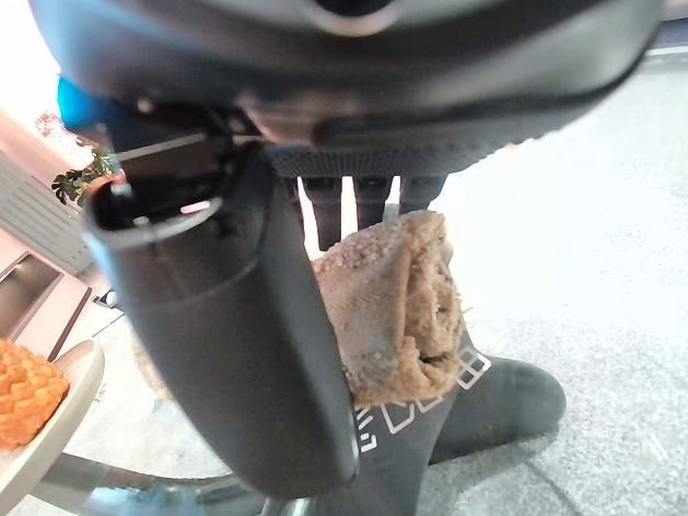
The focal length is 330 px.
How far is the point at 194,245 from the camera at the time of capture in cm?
5.1

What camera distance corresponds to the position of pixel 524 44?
4.3 cm

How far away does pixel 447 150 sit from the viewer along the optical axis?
2.48 inches

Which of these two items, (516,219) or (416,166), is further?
(516,219)

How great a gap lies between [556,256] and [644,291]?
13.6cm

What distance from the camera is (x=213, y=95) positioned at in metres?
0.047

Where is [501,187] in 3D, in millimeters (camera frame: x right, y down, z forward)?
(365, -164, 783)

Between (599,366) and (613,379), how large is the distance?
0.065ft

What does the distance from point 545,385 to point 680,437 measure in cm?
13.1

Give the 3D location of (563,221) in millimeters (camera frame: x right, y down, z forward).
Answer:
(398, -66, 610)

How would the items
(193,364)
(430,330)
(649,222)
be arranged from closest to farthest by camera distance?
(193,364) → (430,330) → (649,222)

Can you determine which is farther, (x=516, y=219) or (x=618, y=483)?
(x=516, y=219)

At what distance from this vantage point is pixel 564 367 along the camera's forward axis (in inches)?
17.11

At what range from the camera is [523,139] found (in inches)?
2.33

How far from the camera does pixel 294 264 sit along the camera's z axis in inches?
2.54

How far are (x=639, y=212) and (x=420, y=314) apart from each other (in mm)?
636

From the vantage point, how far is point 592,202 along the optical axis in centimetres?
60.2

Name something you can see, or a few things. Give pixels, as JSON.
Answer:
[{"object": "cloth", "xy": [393, 312]}]
